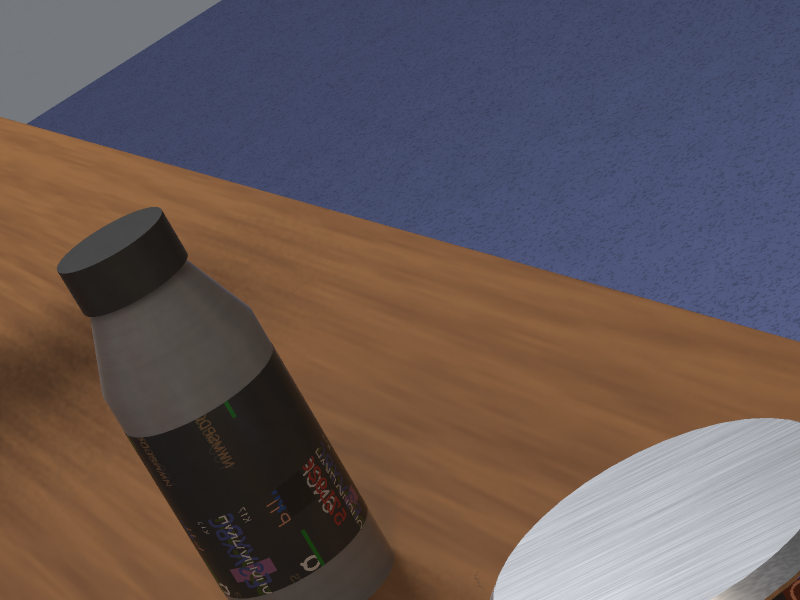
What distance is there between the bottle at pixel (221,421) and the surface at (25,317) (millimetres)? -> Just about 433 mm.
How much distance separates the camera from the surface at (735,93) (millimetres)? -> 3184 mm or so.
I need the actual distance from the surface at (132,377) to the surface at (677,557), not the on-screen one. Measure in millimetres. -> Around 171 mm.
